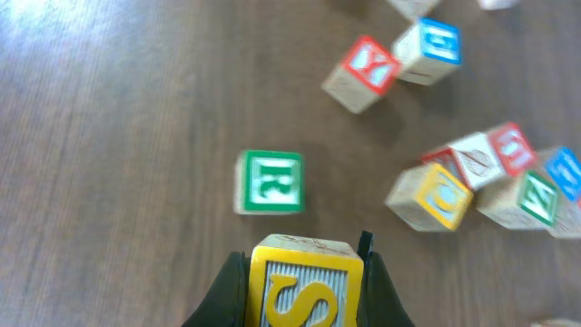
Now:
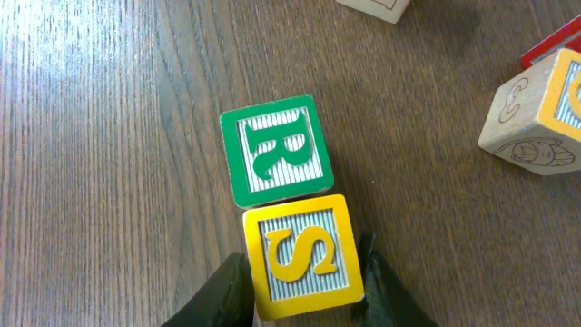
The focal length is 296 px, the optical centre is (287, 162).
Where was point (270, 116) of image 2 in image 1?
[272, 159]
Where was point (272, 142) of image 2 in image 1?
[271, 176]
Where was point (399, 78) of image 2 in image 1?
[351, 150]
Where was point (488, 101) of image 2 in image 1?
[397, 178]
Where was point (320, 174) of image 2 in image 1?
[296, 202]
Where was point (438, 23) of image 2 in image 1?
[381, 122]
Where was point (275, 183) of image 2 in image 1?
[268, 202]
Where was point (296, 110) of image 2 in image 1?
[289, 160]
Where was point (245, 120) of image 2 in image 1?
[257, 158]
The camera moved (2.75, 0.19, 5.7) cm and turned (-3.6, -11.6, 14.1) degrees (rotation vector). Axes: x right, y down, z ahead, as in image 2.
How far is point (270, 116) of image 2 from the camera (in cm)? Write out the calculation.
In image 1: (272, 159)
Lens distortion: small
With the camera's turn undone = (272, 159) rotated by (3.6, 11.6, -14.1) degrees = (329, 137)
Disparity in x = 329 - 270 = 59 px
Pixels from centre = 329 - 287 = 42 px
Depth = (focal length * move right - pixels from centre * move ahead) / disparity = (296 * 2.75 - 42 * 5.7) / 59 = (814 - 239.4) / 59 = 574.6 / 59 = 9.7 cm
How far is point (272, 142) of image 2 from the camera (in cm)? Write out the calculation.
In image 1: (271, 176)
Lens distortion: small
With the camera's turn undone = (271, 176) rotated by (3.6, 11.6, -14.1) degrees = (332, 154)
Disparity in x = 332 - 272 = 60 px
Pixels from centre = 332 - 287 = 45 px
Depth = (focal length * move right - pixels from centre * move ahead) / disparity = (296 * 2.75 - 45 * 5.7) / 60 = (814 - 256.5) / 60 = 557.5 / 60 = 9.3 cm
